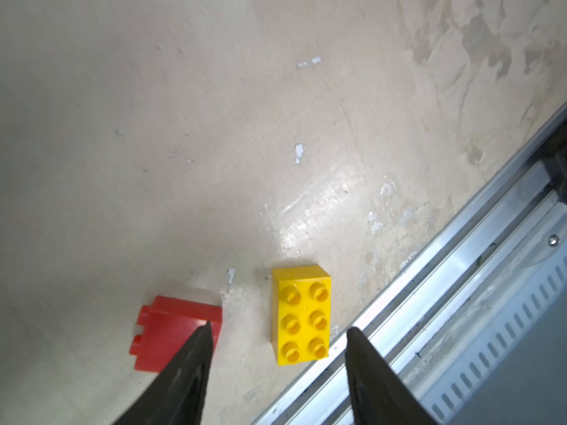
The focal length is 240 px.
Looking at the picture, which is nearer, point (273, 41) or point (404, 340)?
point (273, 41)

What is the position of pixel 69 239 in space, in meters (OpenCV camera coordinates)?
(-0.111, 0.013, 0.123)

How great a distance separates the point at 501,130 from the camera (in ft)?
0.589

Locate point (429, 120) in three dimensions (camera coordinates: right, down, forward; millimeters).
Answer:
(101, -59, 164)

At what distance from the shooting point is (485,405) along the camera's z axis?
203 mm

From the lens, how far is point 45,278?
0.122 metres

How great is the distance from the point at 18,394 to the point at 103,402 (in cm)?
4.1

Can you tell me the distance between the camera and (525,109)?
0.182 m

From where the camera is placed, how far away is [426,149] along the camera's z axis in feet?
0.545

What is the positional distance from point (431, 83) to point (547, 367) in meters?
0.248

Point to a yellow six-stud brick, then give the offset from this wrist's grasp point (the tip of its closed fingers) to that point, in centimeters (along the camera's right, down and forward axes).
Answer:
(301, 316), offset (1.2, 0.6, 4.0)

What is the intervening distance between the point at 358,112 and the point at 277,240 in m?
0.092

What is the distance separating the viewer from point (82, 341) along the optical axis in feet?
0.427

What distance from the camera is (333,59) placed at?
0.144 meters

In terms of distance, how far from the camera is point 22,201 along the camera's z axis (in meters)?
0.116

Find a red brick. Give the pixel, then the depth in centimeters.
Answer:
[168,331], 12.5 centimeters

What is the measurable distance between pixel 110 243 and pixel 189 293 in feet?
0.161
